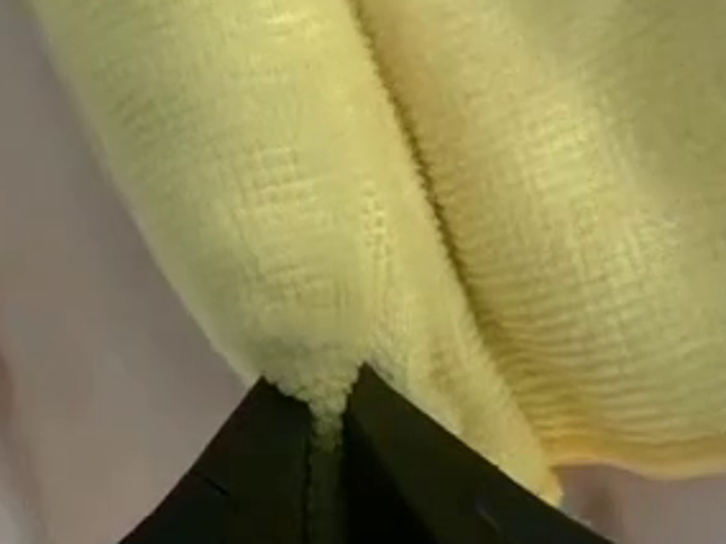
Tell me if the spot at pixel x=566, y=524 is nearer to the camera than 1 inch. Reply YES or NO.
NO

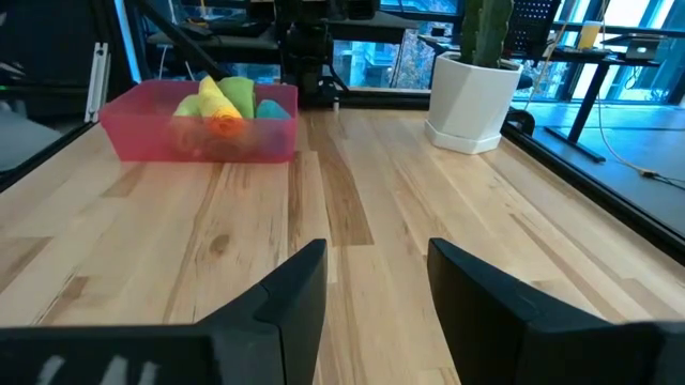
Tell me if the spot at pixel x=139, y=107 is nearer to the camera than 40 inches. Reply YES or NO.
YES

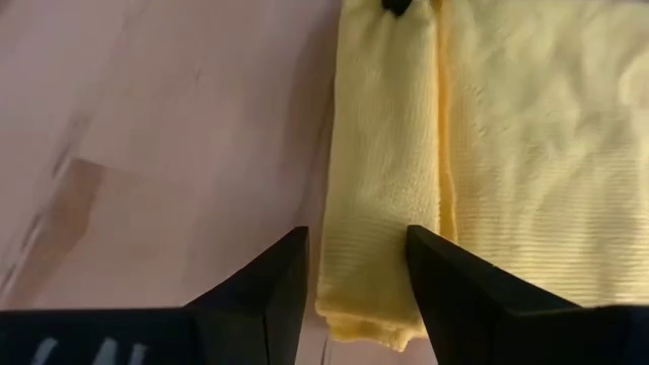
Tell me if the spot at pixel x=30, y=198 is nearer to the camera than 9 inches. Reply YES or NO.
YES

